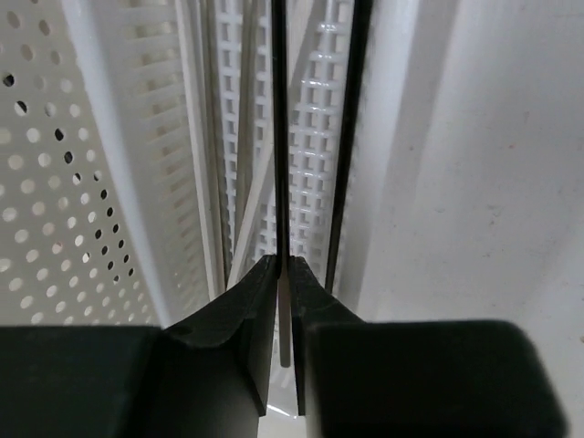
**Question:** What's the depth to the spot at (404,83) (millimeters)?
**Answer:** 125

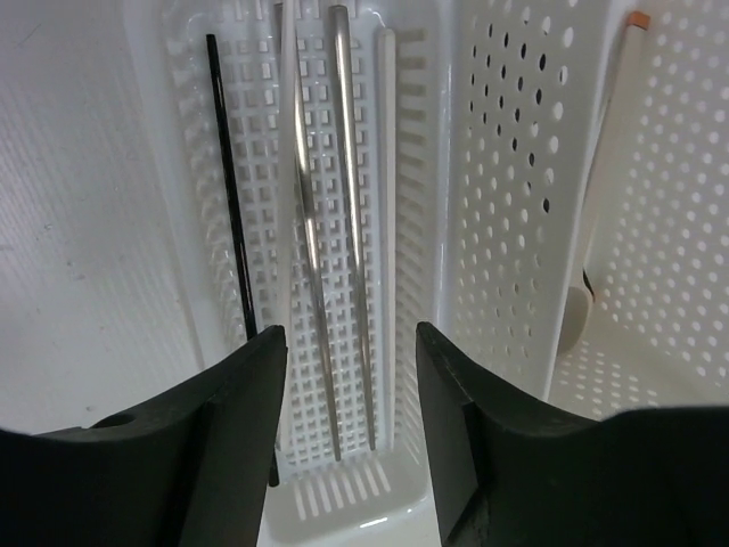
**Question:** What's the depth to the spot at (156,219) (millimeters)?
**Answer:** 185

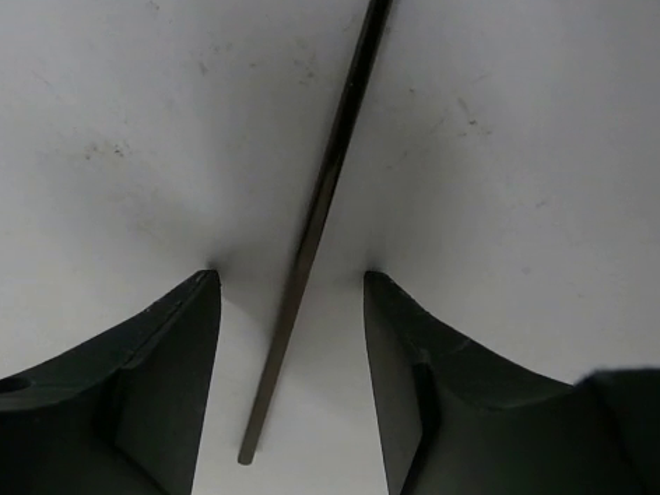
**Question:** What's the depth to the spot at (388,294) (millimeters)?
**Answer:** 123

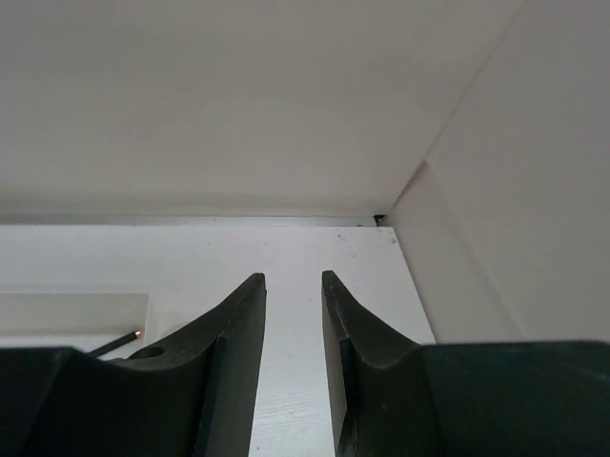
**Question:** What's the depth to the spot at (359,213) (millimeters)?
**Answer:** 713

